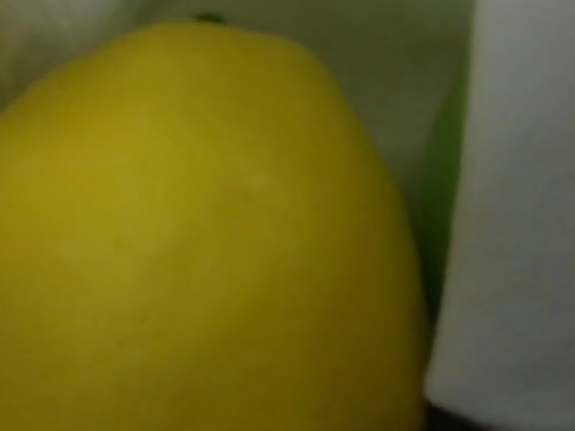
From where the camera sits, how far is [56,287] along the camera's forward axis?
9.6 centimetres

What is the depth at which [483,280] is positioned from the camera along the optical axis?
0.356ft

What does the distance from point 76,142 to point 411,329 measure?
41 mm

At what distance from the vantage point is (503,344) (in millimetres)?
108

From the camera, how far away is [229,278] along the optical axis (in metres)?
0.10

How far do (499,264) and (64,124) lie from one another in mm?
46

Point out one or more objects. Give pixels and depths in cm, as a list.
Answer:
- fruit [153, 280]: 9.5 cm

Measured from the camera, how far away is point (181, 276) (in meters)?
0.10

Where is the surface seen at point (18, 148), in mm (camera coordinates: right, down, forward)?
(-27, -7, 103)

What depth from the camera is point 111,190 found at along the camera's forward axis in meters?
0.10

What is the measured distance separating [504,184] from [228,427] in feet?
0.12

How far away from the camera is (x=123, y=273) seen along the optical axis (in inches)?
3.75

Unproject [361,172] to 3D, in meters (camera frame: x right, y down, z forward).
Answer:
(0.008, -0.005, 0.112)

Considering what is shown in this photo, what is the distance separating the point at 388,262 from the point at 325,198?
0.037 ft

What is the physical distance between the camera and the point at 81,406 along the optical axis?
9.5 cm
